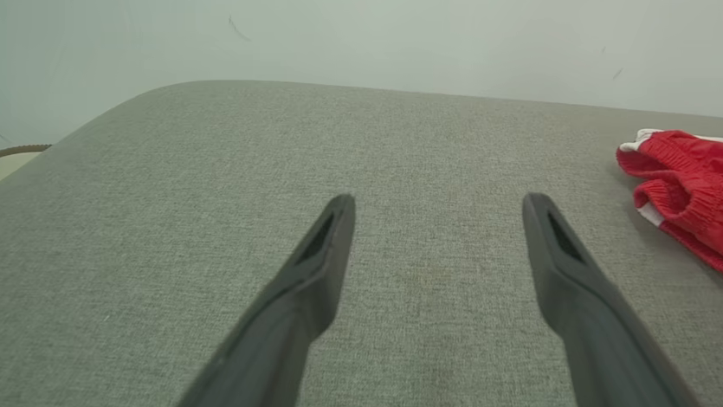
Weighing point x=9, y=372 against point x=474, y=107 for camera distance, the nearer is point x=9, y=372.
From the viewpoint of this photo, point x=139, y=249 is 25.2 cm away.
The camera is separated from point x=469, y=118 by 37.7 cm.
The camera is separated from point x=346, y=376 by 18.8 cm.
The real-world distance between point x=139, y=249 and point x=20, y=309 is approximately 5.7 cm.
